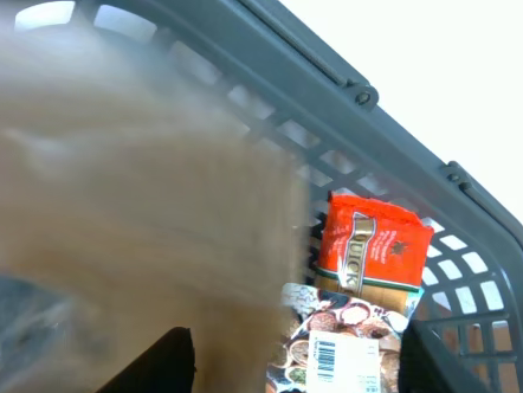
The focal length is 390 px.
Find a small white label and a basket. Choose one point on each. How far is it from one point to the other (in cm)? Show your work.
Small white label: pixel (343, 378), depth ≈ 24.0 cm
Basket: pixel (301, 98), depth ≈ 21.4 cm
Difference in the image plane ≈ 17.0 cm
Depth difference = 24.0 - 21.4 = 2.6 cm
Distance = sqrt(difference in the image plane^2 + depth difference^2) = sqrt(17.0^2 + 2.6^2) = 17.2 cm
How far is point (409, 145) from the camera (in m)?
0.242
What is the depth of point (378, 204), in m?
0.279
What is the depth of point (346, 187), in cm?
27.5
